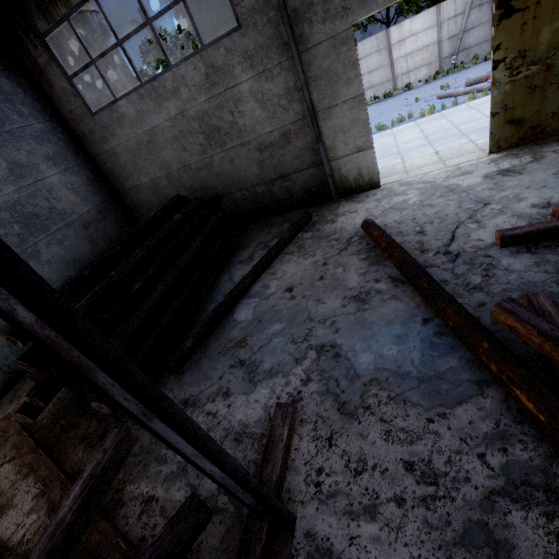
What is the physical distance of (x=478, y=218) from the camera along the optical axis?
18.1 ft

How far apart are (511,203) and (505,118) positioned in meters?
2.97

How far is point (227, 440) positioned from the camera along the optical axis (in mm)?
3814

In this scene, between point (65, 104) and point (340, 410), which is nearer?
point (340, 410)

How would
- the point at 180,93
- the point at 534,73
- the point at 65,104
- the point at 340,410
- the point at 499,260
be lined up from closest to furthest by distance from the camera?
the point at 340,410
the point at 499,260
the point at 534,73
the point at 180,93
the point at 65,104

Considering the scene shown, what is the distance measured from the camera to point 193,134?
856cm

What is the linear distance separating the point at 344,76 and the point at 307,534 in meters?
8.64

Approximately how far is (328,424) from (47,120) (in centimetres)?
1172

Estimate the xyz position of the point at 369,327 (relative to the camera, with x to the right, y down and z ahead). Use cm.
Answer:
(142, 76, 443)

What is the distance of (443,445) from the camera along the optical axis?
2883 millimetres

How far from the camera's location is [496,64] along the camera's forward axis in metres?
6.29

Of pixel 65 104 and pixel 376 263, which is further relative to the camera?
pixel 65 104

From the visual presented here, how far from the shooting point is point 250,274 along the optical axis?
6.55m

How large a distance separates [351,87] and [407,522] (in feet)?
27.2

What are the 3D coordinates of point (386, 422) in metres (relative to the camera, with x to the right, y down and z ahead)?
(1.25, 1.66, 3.26)

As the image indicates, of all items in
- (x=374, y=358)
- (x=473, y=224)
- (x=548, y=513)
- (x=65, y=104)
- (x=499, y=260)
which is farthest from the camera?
(x=65, y=104)

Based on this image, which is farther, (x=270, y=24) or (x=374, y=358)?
(x=270, y=24)

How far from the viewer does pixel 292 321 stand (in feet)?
17.0

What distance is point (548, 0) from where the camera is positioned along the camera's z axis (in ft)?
18.2

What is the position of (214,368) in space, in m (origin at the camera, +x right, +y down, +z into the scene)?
(-1.16, 1.58, 5.00)

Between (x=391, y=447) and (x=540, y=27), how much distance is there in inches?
341

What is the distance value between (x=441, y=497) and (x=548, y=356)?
1.75m

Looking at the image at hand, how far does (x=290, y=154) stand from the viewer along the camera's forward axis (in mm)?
8289
